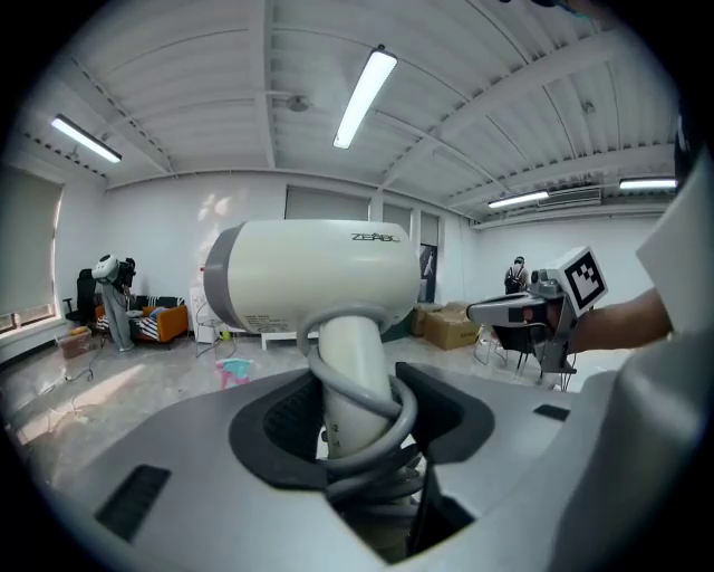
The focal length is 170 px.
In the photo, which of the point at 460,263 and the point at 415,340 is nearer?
the point at 415,340

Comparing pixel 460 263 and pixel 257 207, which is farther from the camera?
pixel 460 263

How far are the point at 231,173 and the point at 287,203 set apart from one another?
1091mm

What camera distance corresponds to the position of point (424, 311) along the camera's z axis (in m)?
2.759

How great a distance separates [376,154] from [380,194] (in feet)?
3.018

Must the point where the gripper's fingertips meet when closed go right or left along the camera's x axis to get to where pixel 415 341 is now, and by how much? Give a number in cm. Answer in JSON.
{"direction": "right", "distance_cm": 96.8}

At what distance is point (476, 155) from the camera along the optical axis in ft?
5.712

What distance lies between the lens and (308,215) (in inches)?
106.89

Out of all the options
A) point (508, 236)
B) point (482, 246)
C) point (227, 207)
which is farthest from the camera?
point (482, 246)

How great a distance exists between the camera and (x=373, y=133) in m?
1.697

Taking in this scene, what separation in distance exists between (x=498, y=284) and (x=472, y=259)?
91.3 centimetres

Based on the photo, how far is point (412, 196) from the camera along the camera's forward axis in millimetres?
3010

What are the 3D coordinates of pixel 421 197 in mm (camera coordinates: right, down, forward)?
(1294, -1781, 3064)

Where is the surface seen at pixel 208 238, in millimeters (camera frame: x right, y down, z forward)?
(-2298, -716, 2038)

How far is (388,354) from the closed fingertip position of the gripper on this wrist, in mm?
2325

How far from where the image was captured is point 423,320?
109.31 inches

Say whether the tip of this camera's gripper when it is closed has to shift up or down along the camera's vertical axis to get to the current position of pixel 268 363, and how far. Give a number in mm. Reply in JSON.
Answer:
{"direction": "down", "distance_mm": 882}

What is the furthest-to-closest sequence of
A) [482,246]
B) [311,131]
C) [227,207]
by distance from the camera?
[482,246] → [227,207] → [311,131]

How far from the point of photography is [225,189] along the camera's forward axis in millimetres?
2058

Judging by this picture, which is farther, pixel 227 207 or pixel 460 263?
pixel 460 263

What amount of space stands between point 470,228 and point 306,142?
166.04 inches

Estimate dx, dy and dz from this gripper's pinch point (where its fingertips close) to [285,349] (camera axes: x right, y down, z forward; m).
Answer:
(-1.018, 0.846, 2.052)

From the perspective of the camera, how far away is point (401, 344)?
8.330ft

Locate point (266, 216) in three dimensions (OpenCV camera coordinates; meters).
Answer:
(-1.436, -1.084, 2.352)

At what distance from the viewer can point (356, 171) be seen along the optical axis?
8.494 feet

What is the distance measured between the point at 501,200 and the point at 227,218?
4718 mm

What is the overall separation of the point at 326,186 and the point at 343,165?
0.446m
